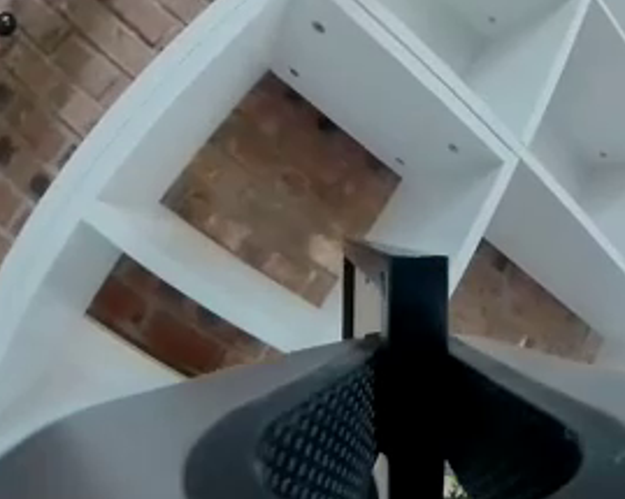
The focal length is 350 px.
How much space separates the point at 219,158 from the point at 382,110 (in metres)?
0.285

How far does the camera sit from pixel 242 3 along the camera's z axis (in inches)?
9.25

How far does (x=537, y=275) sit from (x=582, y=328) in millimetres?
364

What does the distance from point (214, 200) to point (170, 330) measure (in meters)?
0.214

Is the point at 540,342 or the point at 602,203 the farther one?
the point at 540,342

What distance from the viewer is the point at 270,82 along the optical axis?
0.545 m

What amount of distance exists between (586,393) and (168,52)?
0.965 ft

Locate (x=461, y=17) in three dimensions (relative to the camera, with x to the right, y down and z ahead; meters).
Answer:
(0.265, -0.435, 0.523)

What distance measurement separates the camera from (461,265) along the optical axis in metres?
0.302

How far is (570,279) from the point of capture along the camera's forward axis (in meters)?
0.529

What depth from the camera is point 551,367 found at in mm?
78

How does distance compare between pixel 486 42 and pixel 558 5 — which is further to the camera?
pixel 486 42

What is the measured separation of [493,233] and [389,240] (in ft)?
0.791

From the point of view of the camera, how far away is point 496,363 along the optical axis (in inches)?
3.43

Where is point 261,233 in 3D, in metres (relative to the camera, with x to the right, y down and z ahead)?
(-0.082, -0.025, 0.576)

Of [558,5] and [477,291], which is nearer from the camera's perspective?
[558,5]

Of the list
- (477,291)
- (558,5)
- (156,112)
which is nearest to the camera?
(156,112)

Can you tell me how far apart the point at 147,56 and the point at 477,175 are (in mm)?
528

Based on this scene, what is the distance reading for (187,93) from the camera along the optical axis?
0.252 metres

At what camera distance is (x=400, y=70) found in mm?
281

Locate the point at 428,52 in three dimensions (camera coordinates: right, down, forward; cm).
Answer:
(10.0, -17.8, 27.2)

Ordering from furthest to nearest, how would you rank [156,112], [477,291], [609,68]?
[477,291]
[609,68]
[156,112]

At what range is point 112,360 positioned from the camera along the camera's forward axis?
46.4 centimetres
